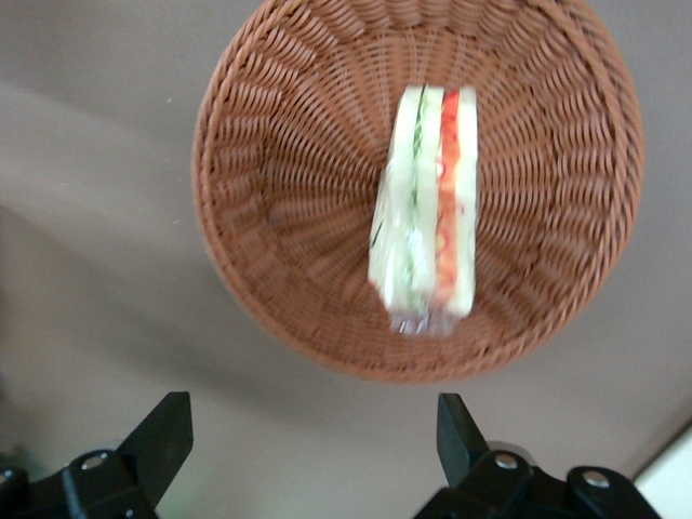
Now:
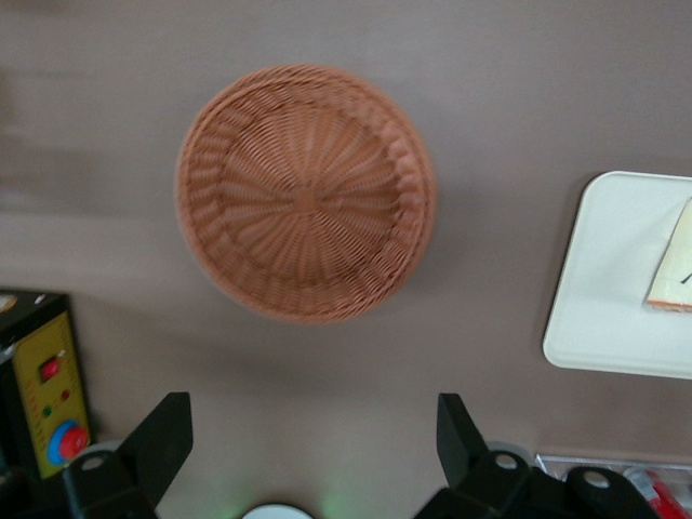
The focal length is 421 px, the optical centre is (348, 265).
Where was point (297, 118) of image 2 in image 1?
[439, 55]
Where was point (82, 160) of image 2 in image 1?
[60, 2]
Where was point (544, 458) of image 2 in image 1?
out of view
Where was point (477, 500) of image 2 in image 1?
on the gripper
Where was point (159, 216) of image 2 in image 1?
[161, 137]
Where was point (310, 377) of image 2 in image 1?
[305, 425]
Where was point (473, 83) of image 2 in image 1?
out of view
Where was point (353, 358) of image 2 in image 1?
[372, 421]
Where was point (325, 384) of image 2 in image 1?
[322, 440]
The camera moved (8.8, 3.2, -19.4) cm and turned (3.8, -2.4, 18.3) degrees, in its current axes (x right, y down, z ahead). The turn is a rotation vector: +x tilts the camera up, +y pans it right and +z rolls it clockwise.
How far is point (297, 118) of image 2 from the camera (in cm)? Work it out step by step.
In image 1: (439, 55)
Lens distortion: small
With the camera's turn undone = (439, 55) rotated by (-3.8, 2.4, -18.3) degrees = (389, 67)
Shift in x = 389 - 297 = 92 px
Pixels from centre = 389 - 348 = 41 px
Depth = (focal length * move right - pixels from centre * move ahead) / shift = (421 * 8.8 - 41 * (-19.4)) / 92 = (3704.8 - (-795.4)) / 92 = 4500.2 / 92 = 48.9 cm
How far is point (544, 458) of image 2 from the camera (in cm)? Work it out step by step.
In image 1: out of view, so can't triangulate
Depth: about 63.9 cm
